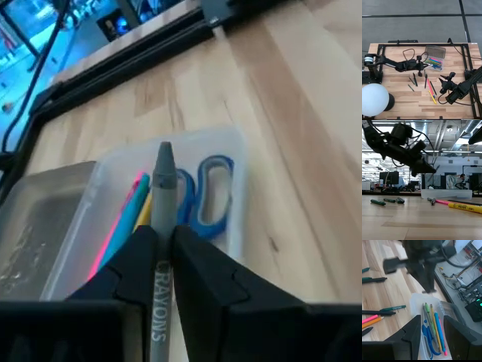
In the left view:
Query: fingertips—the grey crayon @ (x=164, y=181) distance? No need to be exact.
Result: Approximately 2 cm
